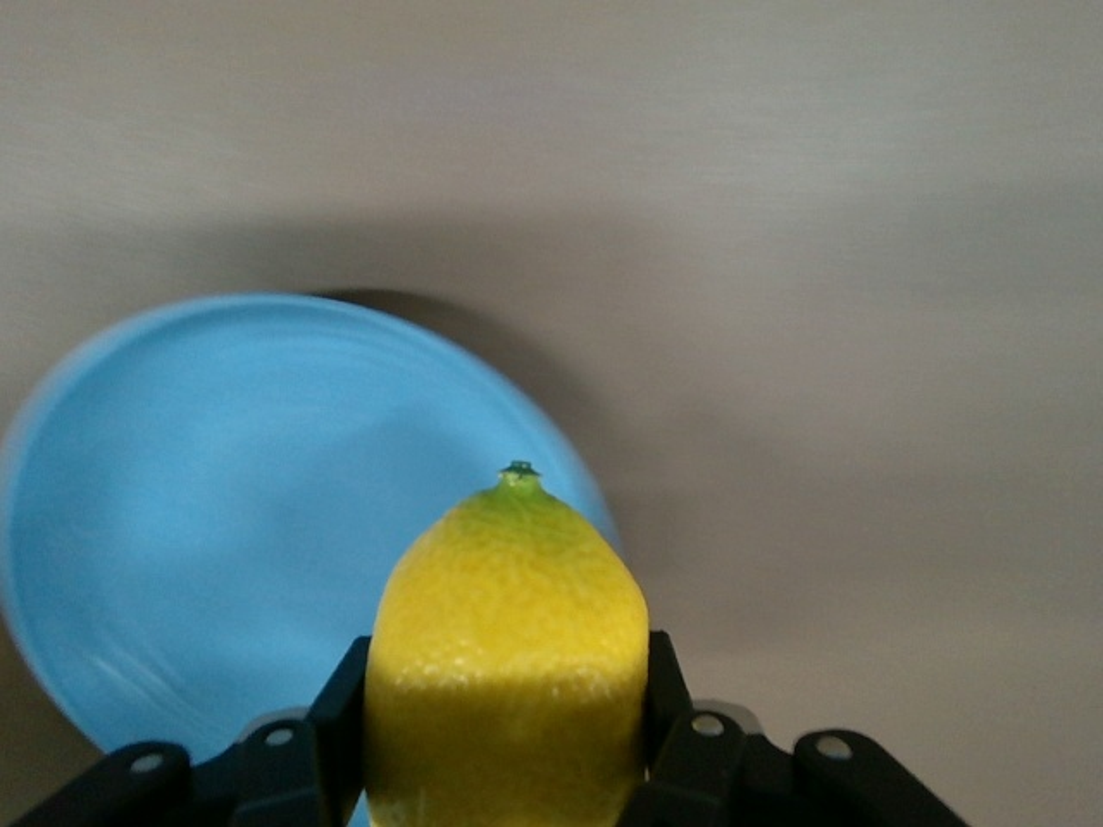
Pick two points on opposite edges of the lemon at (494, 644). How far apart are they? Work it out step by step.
Actual span ≈ 5.7 cm
Endpoints: (371, 644), (647, 644)
Apparent span = 647 − 371 = 276 px
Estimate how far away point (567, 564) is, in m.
0.14
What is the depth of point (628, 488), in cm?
22.7
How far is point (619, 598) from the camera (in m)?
0.14
